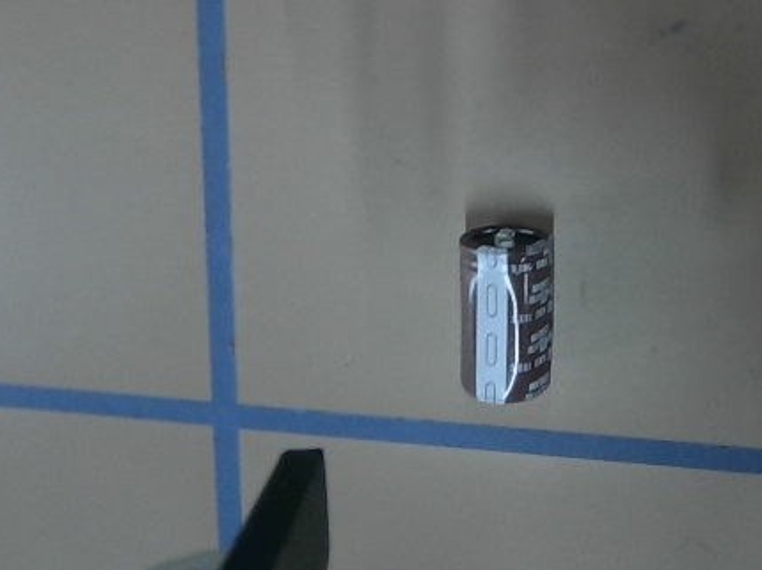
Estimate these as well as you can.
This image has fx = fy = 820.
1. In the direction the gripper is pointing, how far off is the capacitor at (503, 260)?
93 mm along the approach axis.
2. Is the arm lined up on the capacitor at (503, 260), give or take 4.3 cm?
yes
